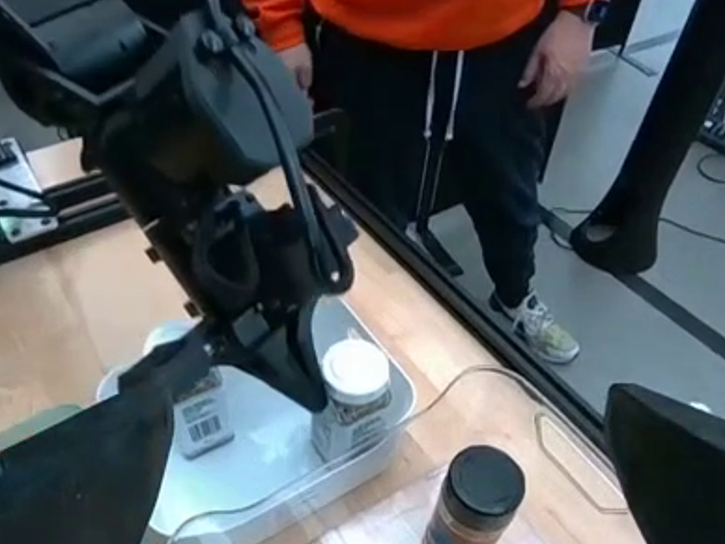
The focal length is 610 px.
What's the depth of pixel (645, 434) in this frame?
about 95 millimeters
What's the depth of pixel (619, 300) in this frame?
about 1832 millimeters
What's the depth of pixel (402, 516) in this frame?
about 441 millimeters
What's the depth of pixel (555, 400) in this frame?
about 506 millimeters
